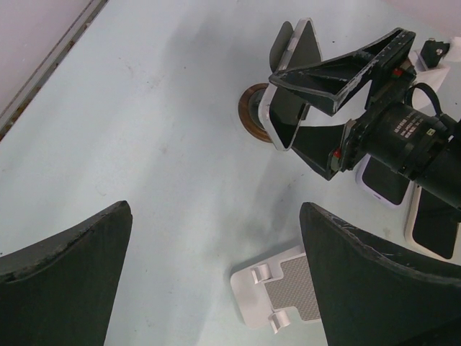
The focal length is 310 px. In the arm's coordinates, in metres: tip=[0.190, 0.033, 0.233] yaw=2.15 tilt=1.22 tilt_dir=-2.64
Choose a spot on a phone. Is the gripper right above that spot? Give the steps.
Phone: pixel (430, 232)
Spot straight below the gripper: (174, 251)
Offset right in the picture: about 0.360 m
Offset up in the picture: about 0.030 m
Picture right, in the arm's axes = (cos(yaw), sin(yaw)) = (cos(2.15), sin(2.15)) = (-0.547, 0.837)
Picture up, in the arm's axes = (-sin(yaw), cos(yaw)) = (-0.837, -0.547)
Move = offset right * picture right + offset up * picture up = 0.360 * (-0.547, 0.837) + 0.030 * (-0.837, -0.547) = (-0.222, 0.285) m
New position = tip + move = (0.190, 0.033) + (-0.222, 0.285) = (-0.032, 0.318) m
Length of the move = sqrt((-0.222)^2 + 0.285^2) = 0.361 m
Lined up (within 0.02 m)? 0.361 >= 0.02, so no
